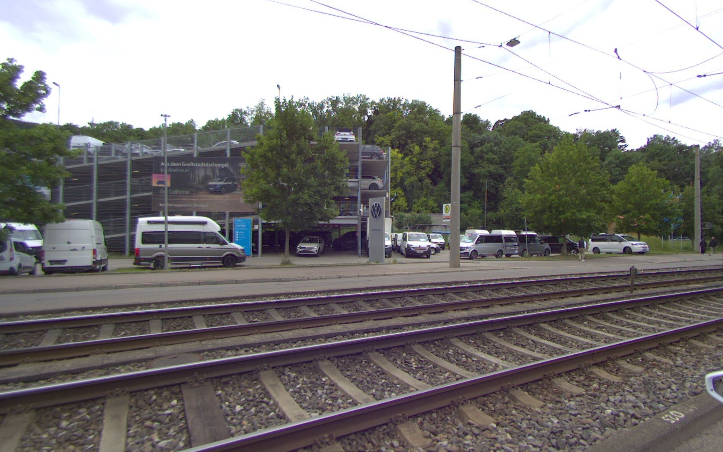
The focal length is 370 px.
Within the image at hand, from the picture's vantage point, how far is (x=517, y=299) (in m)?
8.33

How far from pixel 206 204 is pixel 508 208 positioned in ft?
142

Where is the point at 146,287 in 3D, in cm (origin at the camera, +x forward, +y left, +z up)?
(1034, 607, -157)

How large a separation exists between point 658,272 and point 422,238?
16.4m

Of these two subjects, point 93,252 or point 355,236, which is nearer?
point 93,252

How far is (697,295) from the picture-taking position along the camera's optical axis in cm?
890

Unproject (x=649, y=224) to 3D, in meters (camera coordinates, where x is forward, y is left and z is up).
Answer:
(34.40, -26.44, 0.41)

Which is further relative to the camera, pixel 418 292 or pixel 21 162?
pixel 21 162

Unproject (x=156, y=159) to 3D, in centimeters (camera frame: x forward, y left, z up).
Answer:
(2822, 1584, 503)

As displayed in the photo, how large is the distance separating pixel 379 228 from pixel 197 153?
1791 cm

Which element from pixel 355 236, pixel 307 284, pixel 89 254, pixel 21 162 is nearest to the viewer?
pixel 307 284

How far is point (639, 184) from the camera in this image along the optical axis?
35213mm

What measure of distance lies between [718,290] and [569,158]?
2320 centimetres

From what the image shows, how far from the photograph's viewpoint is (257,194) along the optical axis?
17675 millimetres

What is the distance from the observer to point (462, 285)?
32.0ft

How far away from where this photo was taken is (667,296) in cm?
842

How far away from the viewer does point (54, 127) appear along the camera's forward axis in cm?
1449

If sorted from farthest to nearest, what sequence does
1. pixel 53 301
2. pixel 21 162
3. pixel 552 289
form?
1. pixel 21 162
2. pixel 552 289
3. pixel 53 301

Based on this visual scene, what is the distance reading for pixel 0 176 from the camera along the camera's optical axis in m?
12.5

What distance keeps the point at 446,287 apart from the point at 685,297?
17.9 feet

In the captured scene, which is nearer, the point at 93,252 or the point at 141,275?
the point at 141,275

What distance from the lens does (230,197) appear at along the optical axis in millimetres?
28225

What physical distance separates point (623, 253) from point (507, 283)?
26.9 m
